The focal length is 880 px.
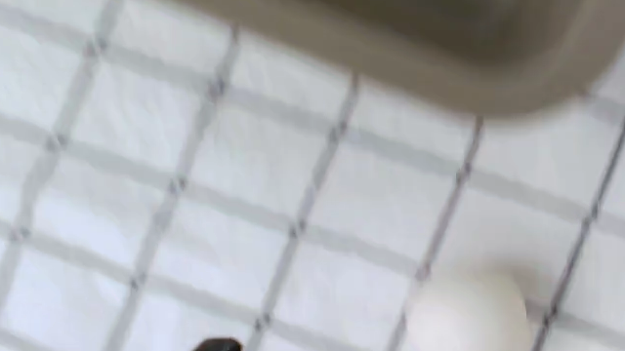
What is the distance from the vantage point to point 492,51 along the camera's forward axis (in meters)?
0.309

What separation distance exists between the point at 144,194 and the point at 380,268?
3.58 inches

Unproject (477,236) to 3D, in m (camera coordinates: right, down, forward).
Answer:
(0.059, 0.022, 0.313)

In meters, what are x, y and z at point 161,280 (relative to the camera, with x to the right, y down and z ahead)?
(-0.054, 0.038, 0.331)

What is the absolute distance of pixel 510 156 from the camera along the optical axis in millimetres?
312

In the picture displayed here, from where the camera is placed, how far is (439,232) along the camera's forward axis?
12.41 inches

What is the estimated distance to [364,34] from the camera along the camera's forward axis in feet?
0.774

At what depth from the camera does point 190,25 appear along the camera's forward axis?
13.08 inches

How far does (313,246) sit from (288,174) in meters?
0.028

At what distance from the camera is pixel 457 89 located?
0.761 feet

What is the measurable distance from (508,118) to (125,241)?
0.163 metres

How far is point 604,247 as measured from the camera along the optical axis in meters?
0.306

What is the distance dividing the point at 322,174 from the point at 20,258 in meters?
0.116

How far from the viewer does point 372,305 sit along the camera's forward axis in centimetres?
31.8
